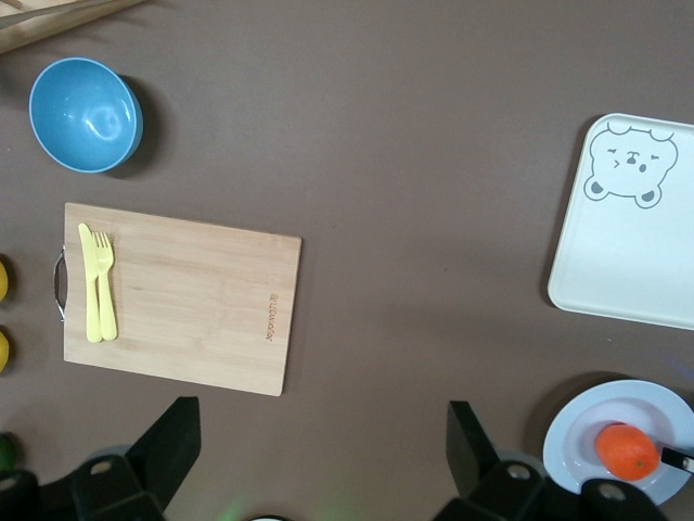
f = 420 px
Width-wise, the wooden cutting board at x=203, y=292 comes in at 32.3 cm.
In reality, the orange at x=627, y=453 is 7.1 cm wide.
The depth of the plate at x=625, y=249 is 57.5 cm.
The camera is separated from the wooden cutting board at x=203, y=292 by 59.2 cm.
